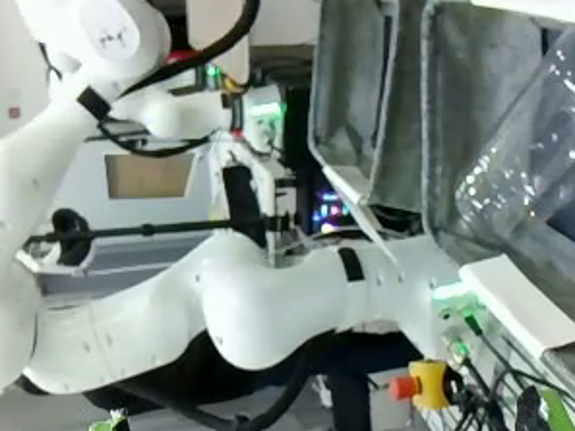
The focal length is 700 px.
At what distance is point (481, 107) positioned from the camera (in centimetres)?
59.3

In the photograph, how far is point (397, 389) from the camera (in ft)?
3.607

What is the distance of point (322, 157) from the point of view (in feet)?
2.821

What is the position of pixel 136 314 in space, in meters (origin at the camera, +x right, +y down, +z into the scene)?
(-0.186, 0.120, 0.849)

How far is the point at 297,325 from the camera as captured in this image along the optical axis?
3.022 feet

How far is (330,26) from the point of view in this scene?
34.47 inches

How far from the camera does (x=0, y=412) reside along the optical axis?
3.977 m

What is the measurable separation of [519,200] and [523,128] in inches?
2.56

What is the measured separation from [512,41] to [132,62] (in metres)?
0.401

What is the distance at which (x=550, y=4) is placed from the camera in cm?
39.0

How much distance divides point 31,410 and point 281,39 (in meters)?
3.185

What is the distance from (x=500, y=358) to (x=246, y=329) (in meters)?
0.326

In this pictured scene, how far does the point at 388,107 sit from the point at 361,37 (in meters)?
0.255

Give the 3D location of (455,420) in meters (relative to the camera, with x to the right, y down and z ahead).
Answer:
(0.266, 0.322, 1.062)

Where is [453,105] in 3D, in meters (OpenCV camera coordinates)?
(0.142, -0.095, 0.590)

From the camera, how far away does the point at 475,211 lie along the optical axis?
0.616m

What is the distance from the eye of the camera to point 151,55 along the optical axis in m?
0.755
